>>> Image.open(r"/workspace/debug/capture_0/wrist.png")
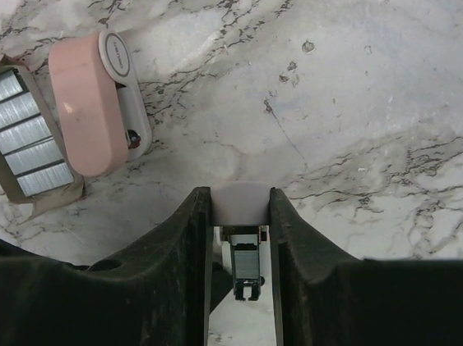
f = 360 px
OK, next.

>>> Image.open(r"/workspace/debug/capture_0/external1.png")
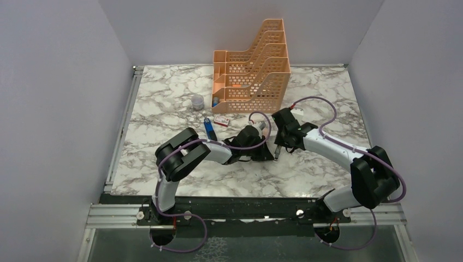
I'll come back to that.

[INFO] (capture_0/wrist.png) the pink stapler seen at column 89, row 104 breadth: 4.0 cm
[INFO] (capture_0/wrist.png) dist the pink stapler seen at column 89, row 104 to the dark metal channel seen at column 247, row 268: 11.1 cm
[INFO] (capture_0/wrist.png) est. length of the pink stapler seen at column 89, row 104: 6.0 cm
